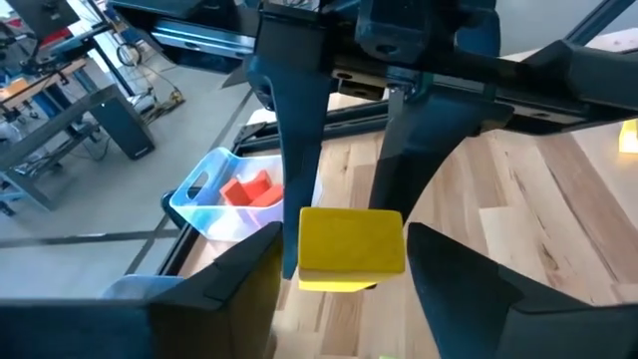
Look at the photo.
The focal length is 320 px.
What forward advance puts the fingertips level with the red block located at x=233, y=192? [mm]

The remaining forward travel before the fingers are even with the red block located at x=233, y=192 is 345 mm.

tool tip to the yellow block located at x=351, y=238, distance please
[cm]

The separation between the fingertips and the yellow block located at x=351, y=238 measures 1.1 cm.

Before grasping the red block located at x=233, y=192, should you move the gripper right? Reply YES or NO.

NO.

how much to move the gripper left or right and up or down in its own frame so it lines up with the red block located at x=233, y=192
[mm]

The sideways and vertical offset from the gripper's axis to the red block located at x=233, y=192 is 140 mm left and 121 mm down.

